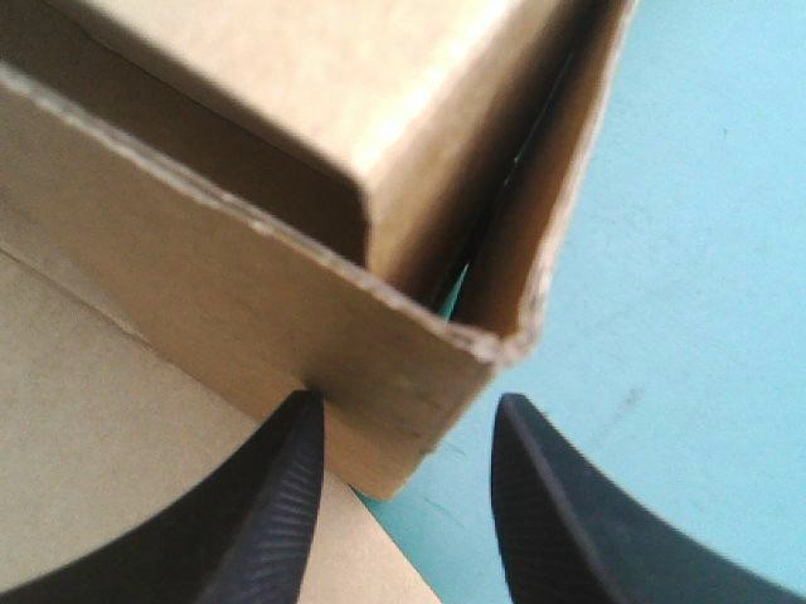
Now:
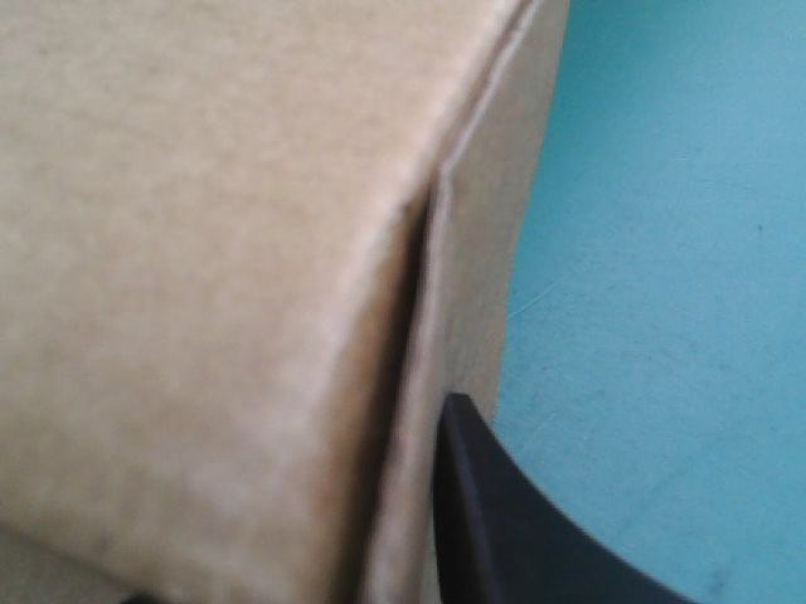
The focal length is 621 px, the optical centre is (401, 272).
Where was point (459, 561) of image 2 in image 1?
on the gripper
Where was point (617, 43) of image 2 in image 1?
out of view
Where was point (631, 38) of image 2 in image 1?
out of view
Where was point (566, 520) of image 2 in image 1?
on the gripper
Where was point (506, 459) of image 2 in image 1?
on the gripper
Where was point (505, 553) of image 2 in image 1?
on the gripper
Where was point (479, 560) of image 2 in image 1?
on the gripper
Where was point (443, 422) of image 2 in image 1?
on the gripper
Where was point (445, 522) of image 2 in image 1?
on the gripper
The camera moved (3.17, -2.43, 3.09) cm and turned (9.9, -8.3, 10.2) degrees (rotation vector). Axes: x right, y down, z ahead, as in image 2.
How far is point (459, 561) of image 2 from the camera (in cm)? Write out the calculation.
Match in image 1: it moves with the camera, so can't triangulate
Depth by eye ≈ 7.9 cm
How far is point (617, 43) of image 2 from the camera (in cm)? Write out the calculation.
Match in image 1: out of view, so can't triangulate
Depth by eye ≈ 31.9 cm
